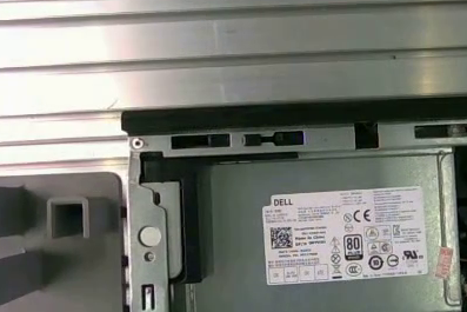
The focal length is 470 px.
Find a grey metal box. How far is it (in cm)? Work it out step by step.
Location: (233, 294)
Edge pixels: (203, 243), (457, 230)
Apparent span = sqrt((457 - 203)**2 + (243 - 230)**2) = 254 px
Real span ~ 12.1 cm
Depth = focal length * real span / apparent span = 470 * 12.1 / 254 = 22.4 cm
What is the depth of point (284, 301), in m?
0.22
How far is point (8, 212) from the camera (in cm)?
35.1
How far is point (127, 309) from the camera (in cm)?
37.4
